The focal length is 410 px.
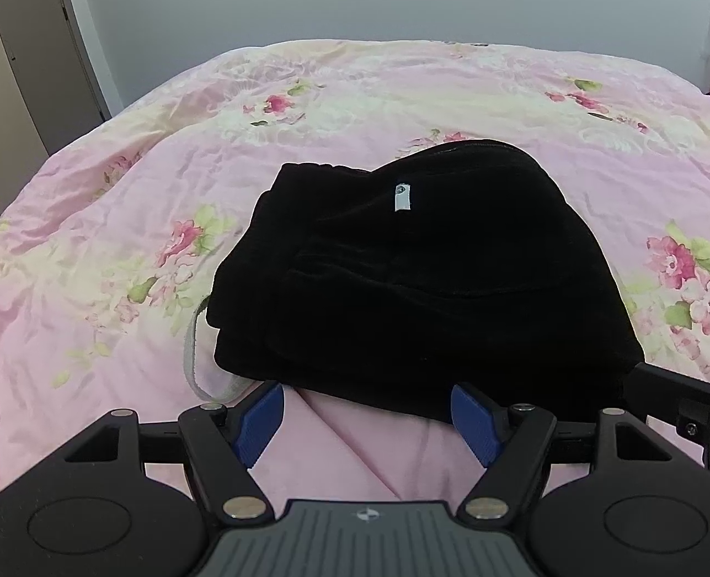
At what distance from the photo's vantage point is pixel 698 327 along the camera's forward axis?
0.926 feet

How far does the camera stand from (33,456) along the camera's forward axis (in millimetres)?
263

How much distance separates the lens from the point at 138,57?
7.371 feet

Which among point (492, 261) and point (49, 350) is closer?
point (492, 261)

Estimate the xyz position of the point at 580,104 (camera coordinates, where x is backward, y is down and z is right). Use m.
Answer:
(-0.583, -0.322, 0.390)

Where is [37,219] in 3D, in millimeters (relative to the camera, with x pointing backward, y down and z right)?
(-577, -126, -582)

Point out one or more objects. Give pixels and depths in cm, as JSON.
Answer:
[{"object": "small white label", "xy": [401, 196], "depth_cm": 34.6}, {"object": "pink floral bedspread", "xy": [106, 231], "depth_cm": 48.6}]

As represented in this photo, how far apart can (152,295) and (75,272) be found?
0.146 m

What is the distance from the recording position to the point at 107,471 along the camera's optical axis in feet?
0.205

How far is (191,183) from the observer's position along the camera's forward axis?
0.554m

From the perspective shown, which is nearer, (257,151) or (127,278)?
(127,278)

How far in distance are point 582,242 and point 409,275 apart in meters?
0.141

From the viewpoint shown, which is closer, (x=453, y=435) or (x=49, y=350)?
(x=453, y=435)

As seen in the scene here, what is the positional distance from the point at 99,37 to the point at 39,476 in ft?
11.089

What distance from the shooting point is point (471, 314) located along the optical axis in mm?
265

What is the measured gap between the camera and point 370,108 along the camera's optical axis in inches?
25.04

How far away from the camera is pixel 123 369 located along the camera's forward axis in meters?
0.328

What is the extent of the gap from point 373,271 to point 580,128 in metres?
0.470
